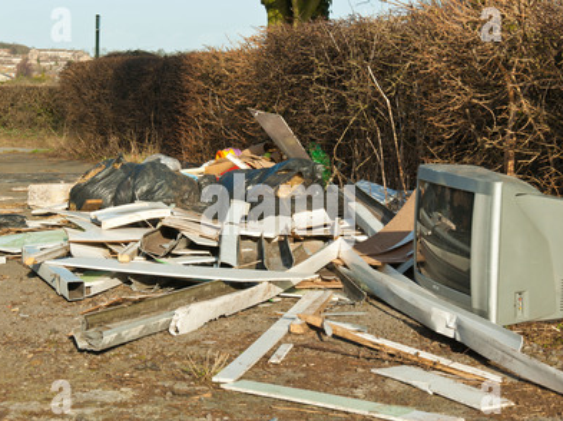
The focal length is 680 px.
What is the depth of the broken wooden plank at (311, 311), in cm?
460.7
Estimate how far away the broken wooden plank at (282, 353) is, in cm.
418.2
